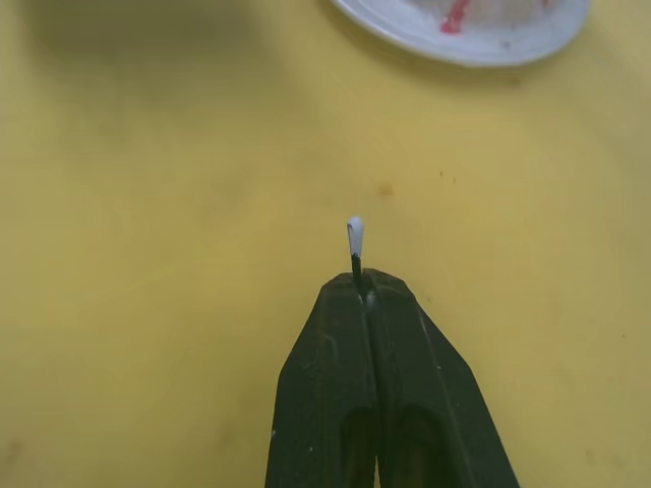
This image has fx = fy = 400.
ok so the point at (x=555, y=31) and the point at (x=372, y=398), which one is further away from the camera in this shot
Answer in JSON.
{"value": "point at (x=555, y=31)"}
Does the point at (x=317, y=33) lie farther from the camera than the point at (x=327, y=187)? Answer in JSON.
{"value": true}
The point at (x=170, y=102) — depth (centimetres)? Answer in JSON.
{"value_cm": 13.3}
